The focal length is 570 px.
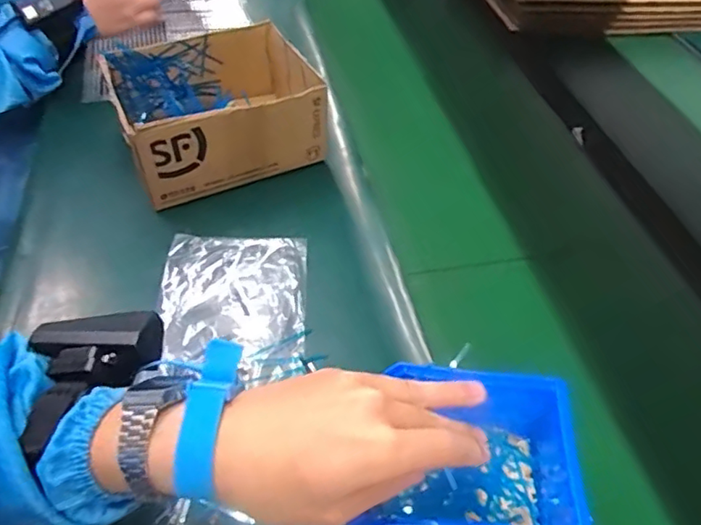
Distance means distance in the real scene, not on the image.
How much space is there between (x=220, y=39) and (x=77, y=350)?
423mm

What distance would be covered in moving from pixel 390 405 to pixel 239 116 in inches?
13.54

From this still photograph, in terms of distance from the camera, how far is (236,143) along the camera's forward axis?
1.859 ft

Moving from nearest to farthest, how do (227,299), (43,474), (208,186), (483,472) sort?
(43,474) < (483,472) < (227,299) < (208,186)

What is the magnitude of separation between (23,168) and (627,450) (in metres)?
0.807

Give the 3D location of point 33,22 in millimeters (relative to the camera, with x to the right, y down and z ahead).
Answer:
(-361, -275, 640)

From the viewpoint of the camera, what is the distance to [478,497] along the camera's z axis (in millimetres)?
395

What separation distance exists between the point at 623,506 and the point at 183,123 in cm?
52.0

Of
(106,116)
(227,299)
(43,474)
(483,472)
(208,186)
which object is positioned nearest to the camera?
(43,474)

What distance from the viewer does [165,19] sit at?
0.842 metres

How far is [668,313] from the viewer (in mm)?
529

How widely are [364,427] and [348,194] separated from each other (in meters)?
0.360

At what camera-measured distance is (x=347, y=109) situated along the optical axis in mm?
965

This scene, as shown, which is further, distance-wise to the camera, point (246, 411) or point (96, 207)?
point (96, 207)

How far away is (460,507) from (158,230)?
0.382 metres

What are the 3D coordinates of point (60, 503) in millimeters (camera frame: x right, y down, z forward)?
(-148, 122, 302)

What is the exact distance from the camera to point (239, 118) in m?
0.545

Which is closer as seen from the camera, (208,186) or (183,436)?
(183,436)

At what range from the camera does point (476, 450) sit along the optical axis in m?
0.329

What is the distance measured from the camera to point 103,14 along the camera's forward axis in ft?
2.278

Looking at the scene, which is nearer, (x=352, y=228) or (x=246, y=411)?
(x=246, y=411)

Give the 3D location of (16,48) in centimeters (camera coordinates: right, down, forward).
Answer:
(-38.4, -24.8, 64.8)

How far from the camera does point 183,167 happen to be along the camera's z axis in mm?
559
